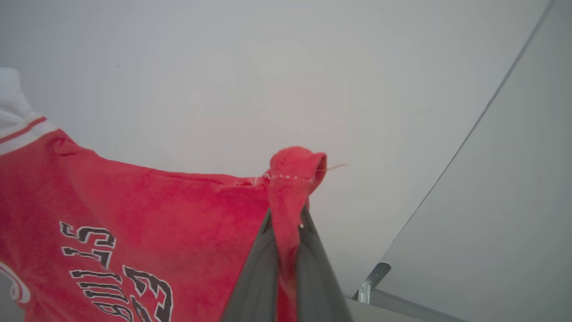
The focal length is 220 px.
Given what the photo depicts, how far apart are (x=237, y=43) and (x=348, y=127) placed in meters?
0.27

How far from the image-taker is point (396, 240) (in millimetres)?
595

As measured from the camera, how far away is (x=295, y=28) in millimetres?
388

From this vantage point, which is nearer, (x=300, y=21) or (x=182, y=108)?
(x=300, y=21)

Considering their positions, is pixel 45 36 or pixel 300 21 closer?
pixel 300 21

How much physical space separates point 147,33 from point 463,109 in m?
0.64

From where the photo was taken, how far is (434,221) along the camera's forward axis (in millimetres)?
538

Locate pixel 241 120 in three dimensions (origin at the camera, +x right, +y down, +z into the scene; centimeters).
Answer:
(-9.7, -8.9, 49.4)

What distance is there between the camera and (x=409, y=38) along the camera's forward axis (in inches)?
14.20

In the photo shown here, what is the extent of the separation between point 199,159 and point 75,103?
1.196 ft

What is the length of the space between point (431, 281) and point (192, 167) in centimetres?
77.3

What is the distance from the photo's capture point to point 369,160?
484 millimetres

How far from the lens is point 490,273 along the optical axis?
0.59 m

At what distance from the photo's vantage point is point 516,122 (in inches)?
15.48

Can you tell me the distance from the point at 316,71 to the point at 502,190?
479mm

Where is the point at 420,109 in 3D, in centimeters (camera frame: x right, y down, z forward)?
(25.8, -9.6, 41.3)

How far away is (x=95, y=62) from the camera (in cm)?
49.4

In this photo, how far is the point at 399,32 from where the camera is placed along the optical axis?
36.1 centimetres

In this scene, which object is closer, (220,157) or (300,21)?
(300,21)

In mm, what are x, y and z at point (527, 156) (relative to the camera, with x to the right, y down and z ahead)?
(486, -6, 418)

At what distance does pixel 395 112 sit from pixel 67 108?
82.3cm
